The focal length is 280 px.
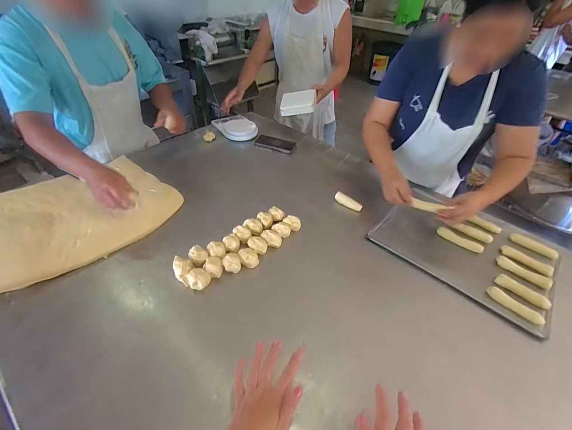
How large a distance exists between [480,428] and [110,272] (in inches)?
33.08

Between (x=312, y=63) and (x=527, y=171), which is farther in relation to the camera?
(x=312, y=63)

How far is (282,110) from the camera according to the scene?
129.4 centimetres

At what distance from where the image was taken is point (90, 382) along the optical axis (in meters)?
0.53

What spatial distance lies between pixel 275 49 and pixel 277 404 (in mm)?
1610

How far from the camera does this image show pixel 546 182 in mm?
1967

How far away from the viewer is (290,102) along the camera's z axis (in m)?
1.28

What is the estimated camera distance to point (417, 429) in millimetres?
421

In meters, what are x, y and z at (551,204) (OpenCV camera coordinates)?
(1.982, -0.076, 2.126)

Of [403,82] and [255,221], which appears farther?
[403,82]

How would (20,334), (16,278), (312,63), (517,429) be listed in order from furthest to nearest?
(312,63) → (16,278) → (20,334) → (517,429)

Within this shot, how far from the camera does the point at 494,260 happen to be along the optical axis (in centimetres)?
80.1

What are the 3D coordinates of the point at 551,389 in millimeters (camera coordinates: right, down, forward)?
(529, 347, 567)

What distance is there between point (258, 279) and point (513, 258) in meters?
0.72

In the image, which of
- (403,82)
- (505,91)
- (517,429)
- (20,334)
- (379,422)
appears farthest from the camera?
(403,82)

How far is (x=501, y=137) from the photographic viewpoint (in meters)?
0.85

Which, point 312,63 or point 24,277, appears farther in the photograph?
point 312,63

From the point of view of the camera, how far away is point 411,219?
2.878ft

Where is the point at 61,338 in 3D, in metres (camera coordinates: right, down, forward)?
(-0.459, 0.253, 0.582)

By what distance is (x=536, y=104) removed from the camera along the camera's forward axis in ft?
2.65

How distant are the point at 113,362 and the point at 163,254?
0.27 metres

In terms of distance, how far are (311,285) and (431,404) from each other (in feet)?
1.06

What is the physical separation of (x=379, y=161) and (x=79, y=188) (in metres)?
0.93
